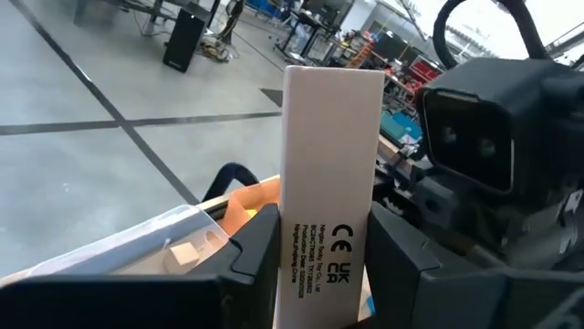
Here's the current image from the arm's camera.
- Is the point at (274, 302) less than 23 centimetres away from where the picture was taken? Return a boolean.
- true
- Is the tan bar at (330, 174) less than 6 centimetres away from where the picture was taken? Return a boolean.
- false
- Is the point at (283, 254) less than 7 centimetres away from where the picture was taken? Return a boolean.
- false
- Is the point at (464, 209) less than 31 centimetres away from where the picture was taken? Return a boolean.
- true
- Is the point at (258, 142) less than 140 centimetres away from where the picture was taken? Return a boolean.
- false
- Is the point at (131, 123) less than 500 centimetres away from where the picture was taken? Return a boolean.
- true
